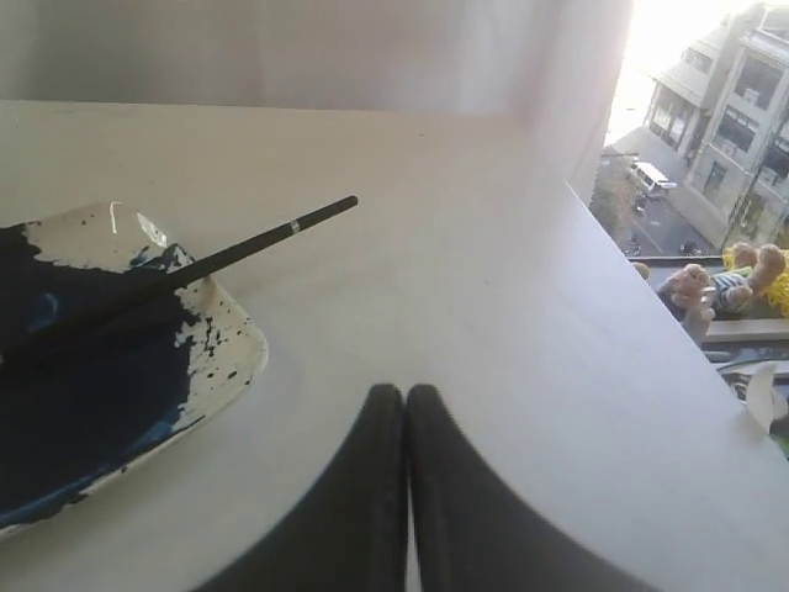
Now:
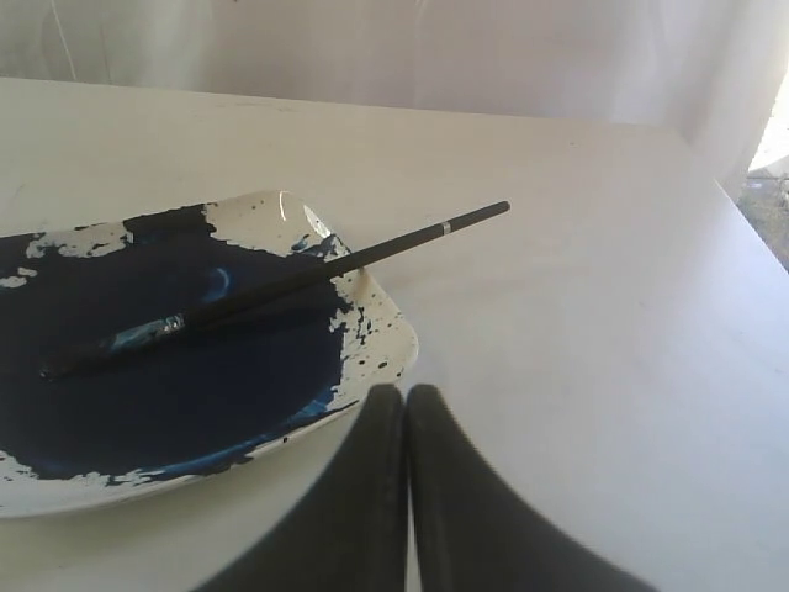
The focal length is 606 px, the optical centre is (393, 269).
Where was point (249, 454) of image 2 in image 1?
[84, 491]
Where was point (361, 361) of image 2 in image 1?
[210, 374]
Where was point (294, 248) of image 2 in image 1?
[132, 263]
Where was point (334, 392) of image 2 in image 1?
[181, 411]
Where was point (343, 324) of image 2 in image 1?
[190, 338]
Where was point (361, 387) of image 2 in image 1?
[210, 402]
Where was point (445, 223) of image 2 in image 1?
[294, 223]
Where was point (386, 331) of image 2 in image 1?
[235, 339]
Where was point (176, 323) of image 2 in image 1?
out of view
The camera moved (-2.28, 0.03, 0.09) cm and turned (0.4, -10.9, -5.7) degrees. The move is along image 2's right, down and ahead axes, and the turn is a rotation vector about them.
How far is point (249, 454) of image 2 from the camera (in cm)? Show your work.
Match in image 1: (84, 491)
Lens distortion: small
Corrected for the turn = (84, 491) rotated by (-0.4, 10.9, 5.7) degrees = (199, 455)
Shift in x = 199 − 249 = -50 px
Pixels from centre = 199 − 393 = -194 px
Depth = (focal length × move right − pixels from centre × move ahead) / shift = (606 × (-2.28) − (-194) × 0.09) / (-50) = (-1381.68 − (-17.46)) / (-50) = -1364.22 / (-50) = 27.3 cm
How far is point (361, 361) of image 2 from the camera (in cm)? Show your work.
Match in image 1: (210, 374)
Lens distortion: small
Corrected for the turn = (210, 374) rotated by (-0.4, 10.9, 5.7) degrees = (321, 362)
Shift in x = 321 − 361 = -40 px
Pixels from centre = 321 − 393 = -72 px
Depth = (focal length × move right − pixels from centre × move ahead) / shift = (606 × (-2.28) − (-72) × 0.09) / (-40) = (-1381.68 − (-6.48)) / (-40) = -1375.2 / (-40) = 34.4 cm
